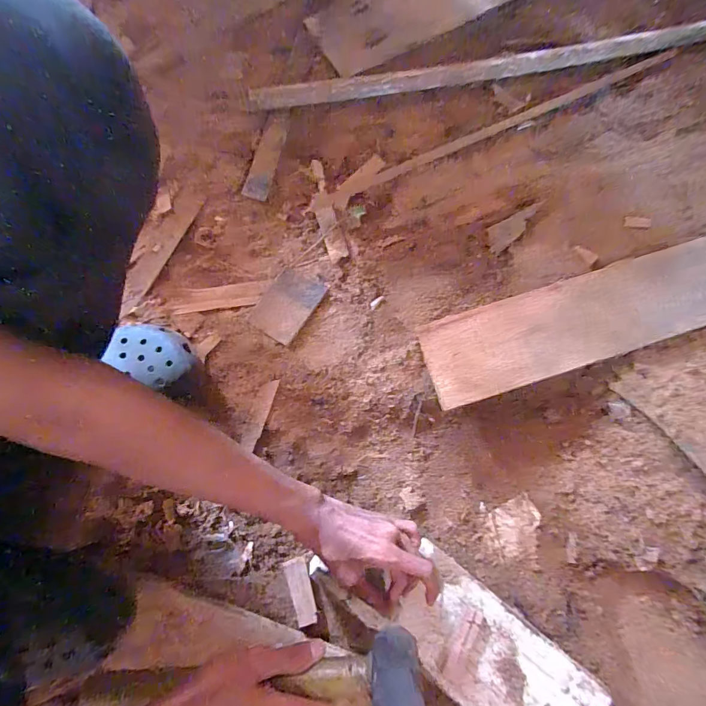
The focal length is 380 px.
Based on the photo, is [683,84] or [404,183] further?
[683,84]

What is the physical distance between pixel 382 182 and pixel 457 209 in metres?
0.118

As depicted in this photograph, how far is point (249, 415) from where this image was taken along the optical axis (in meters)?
0.511

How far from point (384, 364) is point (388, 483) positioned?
160 mm

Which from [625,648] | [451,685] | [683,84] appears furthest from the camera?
[683,84]

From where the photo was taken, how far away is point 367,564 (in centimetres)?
38.2

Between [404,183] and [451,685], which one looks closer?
[451,685]

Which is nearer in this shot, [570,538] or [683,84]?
[570,538]

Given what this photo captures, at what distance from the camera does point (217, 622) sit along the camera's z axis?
45.7cm

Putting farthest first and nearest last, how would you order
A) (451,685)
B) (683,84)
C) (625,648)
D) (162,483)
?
(683,84), (625,648), (451,685), (162,483)

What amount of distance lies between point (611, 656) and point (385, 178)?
27.64 inches

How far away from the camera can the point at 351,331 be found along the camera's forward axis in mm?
529

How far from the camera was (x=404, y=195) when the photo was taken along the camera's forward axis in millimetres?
561

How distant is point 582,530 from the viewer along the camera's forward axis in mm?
501

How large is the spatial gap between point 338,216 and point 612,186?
1.362 ft

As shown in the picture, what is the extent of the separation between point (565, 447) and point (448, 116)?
509mm

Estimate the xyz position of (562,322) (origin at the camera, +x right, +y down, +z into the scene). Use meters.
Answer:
(0.281, -0.041, 0.513)

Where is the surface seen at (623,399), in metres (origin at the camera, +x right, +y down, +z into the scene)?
(0.360, 0.062, 0.509)

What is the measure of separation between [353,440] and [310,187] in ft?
1.250

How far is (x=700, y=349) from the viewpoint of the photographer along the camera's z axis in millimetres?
518

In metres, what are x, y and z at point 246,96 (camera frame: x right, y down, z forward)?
(-0.158, -0.378, 0.564)

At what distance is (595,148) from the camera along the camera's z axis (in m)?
0.583

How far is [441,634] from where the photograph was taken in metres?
0.427
